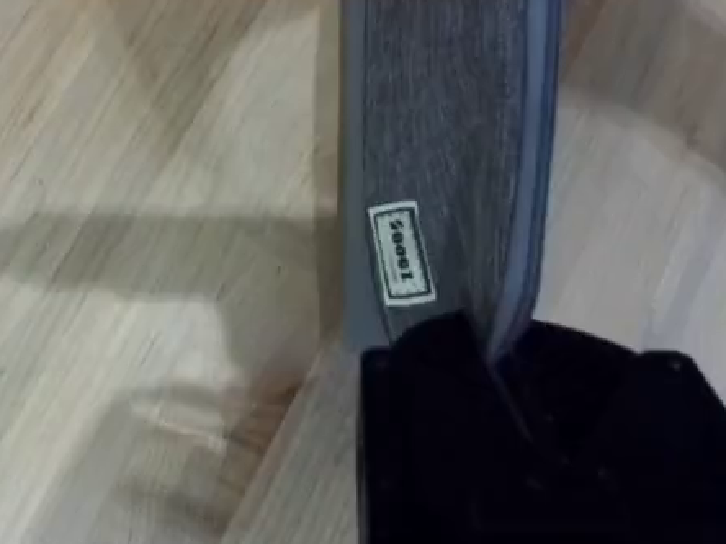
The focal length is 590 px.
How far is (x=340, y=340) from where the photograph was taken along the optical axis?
0.253 meters

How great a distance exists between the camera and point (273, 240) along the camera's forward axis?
24.8 cm

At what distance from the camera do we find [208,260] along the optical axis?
0.786 ft

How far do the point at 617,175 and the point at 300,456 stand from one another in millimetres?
202

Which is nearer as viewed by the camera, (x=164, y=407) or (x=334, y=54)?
(x=164, y=407)

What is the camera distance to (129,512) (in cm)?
22.6

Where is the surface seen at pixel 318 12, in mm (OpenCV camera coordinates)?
(-20, -112, 258)

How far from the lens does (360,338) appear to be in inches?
9.67

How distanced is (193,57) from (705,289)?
0.270 metres

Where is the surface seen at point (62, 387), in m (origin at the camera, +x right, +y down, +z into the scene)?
(-0.114, 0.044, 0.222)

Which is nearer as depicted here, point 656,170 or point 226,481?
point 226,481

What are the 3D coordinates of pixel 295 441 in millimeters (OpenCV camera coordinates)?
(-28, 70, 245)

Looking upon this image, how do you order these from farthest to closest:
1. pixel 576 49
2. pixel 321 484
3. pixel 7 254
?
pixel 576 49, pixel 321 484, pixel 7 254

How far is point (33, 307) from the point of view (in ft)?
0.724

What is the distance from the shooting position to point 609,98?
298mm

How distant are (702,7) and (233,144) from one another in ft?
0.841

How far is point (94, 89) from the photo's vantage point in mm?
231

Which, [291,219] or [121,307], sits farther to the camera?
[291,219]

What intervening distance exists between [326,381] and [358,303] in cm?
3.6

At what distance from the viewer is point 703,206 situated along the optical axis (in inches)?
12.23

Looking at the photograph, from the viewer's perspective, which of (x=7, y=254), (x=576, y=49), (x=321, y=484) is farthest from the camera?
(x=576, y=49)

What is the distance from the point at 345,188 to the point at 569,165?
0.114m

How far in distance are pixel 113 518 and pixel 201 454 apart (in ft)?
0.129
